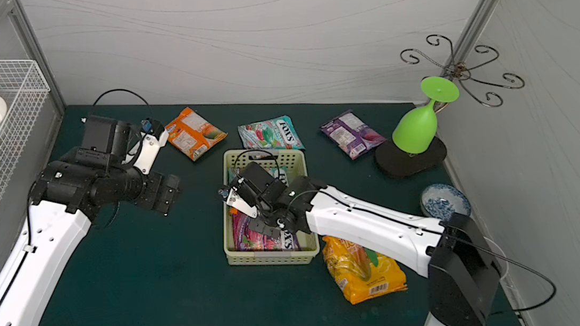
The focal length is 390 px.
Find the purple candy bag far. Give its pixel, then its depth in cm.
(352, 134), 115.0 cm
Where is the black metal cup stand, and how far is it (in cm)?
(454, 72), 88.0 cm
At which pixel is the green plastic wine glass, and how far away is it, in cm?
(414, 131), 87.0 cm
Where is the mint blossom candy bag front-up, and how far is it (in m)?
(280, 132), 1.153 m
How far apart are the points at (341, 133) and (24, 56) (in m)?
0.925
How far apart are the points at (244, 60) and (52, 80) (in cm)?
57.4
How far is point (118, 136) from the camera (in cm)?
58.1
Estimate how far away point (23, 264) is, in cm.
43.2
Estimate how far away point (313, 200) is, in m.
0.695
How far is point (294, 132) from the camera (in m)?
1.173
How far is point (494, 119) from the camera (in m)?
0.805
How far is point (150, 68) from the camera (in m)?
1.136
